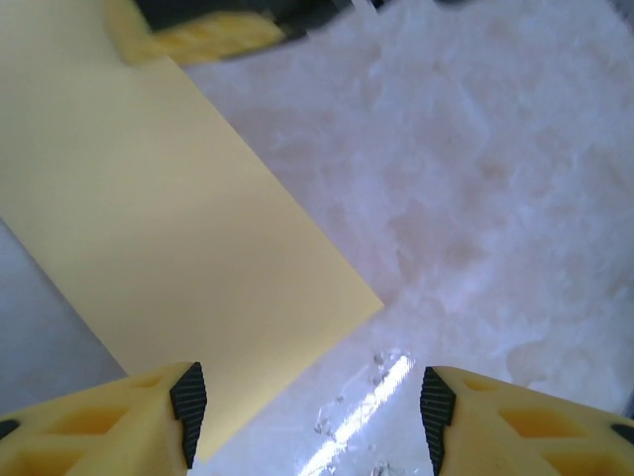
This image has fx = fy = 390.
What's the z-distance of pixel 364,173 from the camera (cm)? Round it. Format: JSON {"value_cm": 23}
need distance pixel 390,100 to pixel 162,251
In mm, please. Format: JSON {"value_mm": 170}
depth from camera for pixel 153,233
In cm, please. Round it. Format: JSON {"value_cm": 18}
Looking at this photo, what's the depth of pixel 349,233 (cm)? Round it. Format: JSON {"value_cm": 22}
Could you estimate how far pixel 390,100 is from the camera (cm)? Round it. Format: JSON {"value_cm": 25}
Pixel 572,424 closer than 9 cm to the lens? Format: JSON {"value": true}
